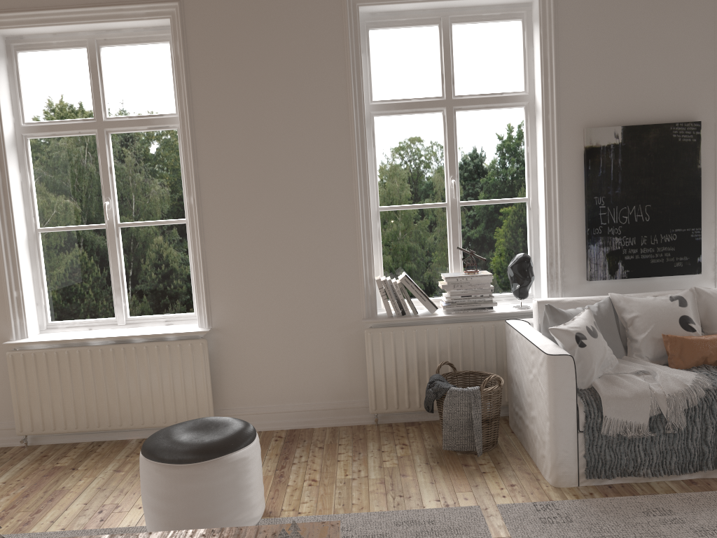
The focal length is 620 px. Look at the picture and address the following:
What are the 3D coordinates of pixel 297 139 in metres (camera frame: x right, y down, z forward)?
(-0.36, -0.77, 3.69)

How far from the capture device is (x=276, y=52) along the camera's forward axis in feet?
11.9

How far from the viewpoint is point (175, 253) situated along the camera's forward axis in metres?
3.97

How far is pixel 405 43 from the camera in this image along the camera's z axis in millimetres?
3838

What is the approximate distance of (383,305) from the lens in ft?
13.1

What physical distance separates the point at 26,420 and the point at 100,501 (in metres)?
1.09

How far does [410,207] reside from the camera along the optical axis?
12.9 ft

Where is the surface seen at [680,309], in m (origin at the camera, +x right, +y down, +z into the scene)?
(1.70, 0.22, 3.29)

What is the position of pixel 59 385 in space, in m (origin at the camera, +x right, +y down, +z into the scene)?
(-1.82, 0.71, 3.77)

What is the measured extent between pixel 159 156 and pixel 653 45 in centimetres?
306

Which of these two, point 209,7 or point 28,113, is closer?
point 209,7

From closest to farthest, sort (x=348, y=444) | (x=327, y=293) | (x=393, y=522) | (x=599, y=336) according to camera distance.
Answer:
(x=393, y=522)
(x=599, y=336)
(x=348, y=444)
(x=327, y=293)

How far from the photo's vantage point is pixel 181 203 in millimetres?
3939

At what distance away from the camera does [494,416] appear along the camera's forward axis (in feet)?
11.1

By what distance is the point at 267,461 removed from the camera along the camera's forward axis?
11.1 feet

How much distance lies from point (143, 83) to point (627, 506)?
352cm

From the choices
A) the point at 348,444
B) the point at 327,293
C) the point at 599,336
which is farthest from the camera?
the point at 327,293

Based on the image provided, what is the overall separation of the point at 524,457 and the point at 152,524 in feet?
6.07

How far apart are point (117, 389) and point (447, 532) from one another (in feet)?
7.28

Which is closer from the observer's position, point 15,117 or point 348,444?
point 348,444

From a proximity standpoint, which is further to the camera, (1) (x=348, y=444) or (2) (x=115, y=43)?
(2) (x=115, y=43)

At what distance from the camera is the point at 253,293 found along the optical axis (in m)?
3.79

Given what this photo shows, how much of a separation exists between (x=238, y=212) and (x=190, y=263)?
52 cm
